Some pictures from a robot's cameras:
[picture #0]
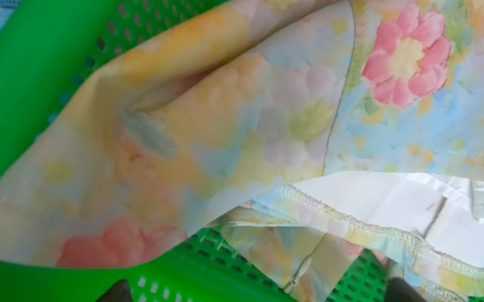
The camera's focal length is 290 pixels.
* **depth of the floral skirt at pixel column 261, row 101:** 117 millimetres
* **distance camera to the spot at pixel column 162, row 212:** 106 millimetres
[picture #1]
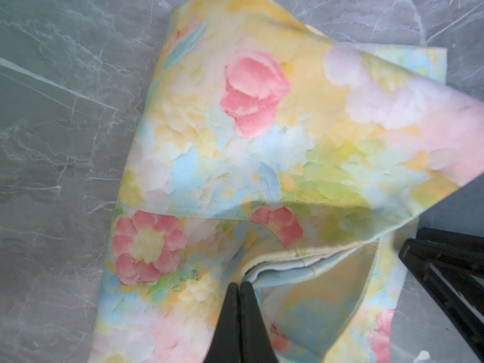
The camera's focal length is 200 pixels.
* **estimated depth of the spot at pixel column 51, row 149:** 153 millimetres
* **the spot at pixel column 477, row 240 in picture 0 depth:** 167 millimetres
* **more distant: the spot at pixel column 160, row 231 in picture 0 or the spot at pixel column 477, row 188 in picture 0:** The spot at pixel column 477, row 188 in picture 0
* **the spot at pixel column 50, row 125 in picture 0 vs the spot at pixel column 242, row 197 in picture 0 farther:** The spot at pixel column 242, row 197 in picture 0
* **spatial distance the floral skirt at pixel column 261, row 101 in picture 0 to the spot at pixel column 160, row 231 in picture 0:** 59 millimetres
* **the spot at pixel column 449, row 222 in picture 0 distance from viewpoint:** 164 millimetres
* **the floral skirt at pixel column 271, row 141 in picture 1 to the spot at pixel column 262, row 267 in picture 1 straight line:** 62 millimetres
